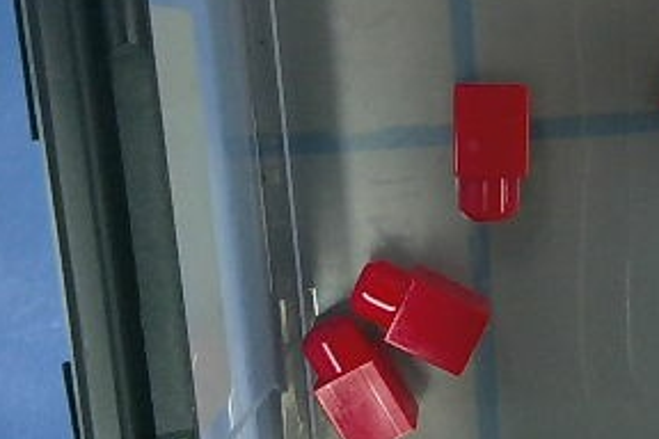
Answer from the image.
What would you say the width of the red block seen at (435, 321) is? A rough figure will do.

Roughly 34 mm.

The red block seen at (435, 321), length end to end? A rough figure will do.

Roughly 57 mm.

